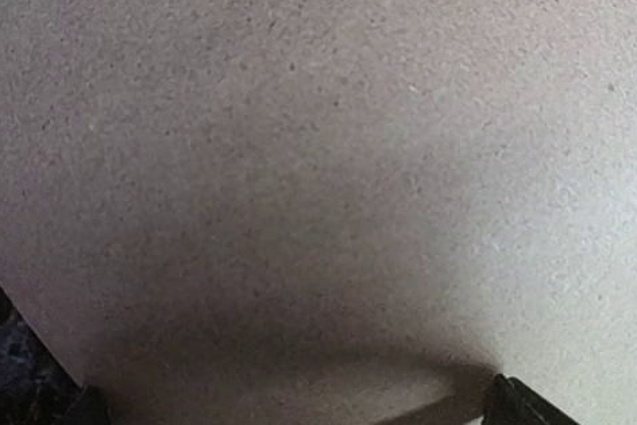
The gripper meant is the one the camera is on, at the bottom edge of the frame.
Do you know how far the fingertips are from the brown backing board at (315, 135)?

0.061 m

